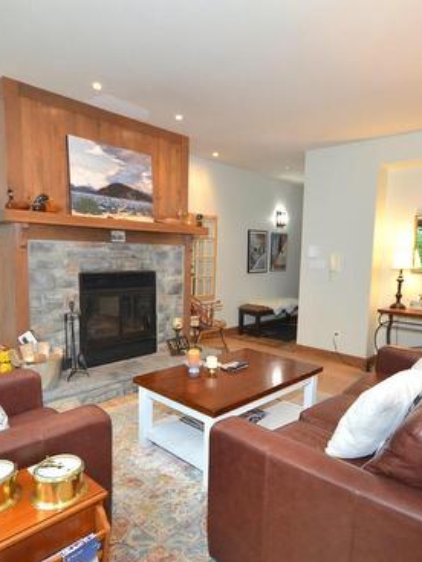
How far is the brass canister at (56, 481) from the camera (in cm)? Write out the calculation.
Endpoints: (57, 454), (57, 509)
Real size ≈ 17.3 cm
Size in pixels = 509 − 454 = 55 px
Focal length ≈ 380 px
Depth = focal length × real size ÷ size in pixels = 380 × 17.3 ÷ 55 = 119.5 cm
